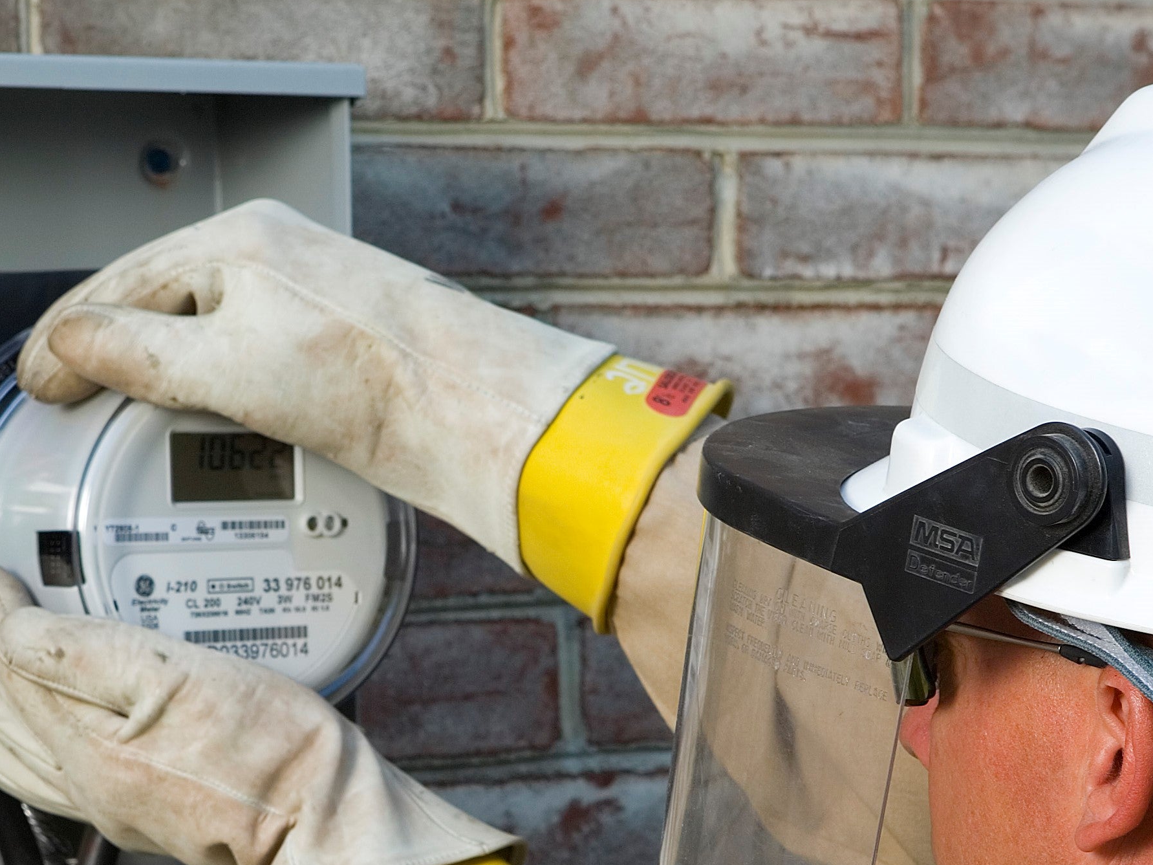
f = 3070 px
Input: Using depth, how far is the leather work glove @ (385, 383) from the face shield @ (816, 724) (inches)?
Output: roughly 8.9 inches
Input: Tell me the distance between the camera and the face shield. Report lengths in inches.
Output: roughly 43.5 inches
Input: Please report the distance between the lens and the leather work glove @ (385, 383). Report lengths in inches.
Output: roughly 46.9 inches
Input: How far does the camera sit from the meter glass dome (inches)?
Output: roughly 46.0 inches
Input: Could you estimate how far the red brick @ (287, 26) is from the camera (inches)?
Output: roughly 51.1 inches
